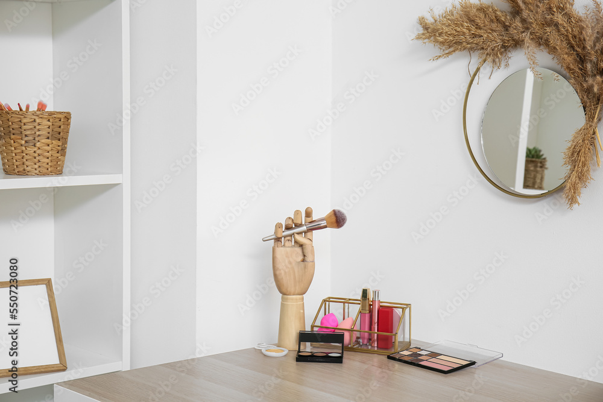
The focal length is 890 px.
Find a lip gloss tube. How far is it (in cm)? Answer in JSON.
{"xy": [365, 316], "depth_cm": 181.9}
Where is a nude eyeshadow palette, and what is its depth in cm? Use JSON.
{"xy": [430, 360], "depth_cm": 171.2}
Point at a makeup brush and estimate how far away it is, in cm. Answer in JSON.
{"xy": [315, 225], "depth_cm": 181.0}
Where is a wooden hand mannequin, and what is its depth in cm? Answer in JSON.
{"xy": [292, 276], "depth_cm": 179.5}
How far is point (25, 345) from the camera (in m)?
1.821
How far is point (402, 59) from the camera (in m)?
1.909
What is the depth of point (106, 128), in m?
1.919
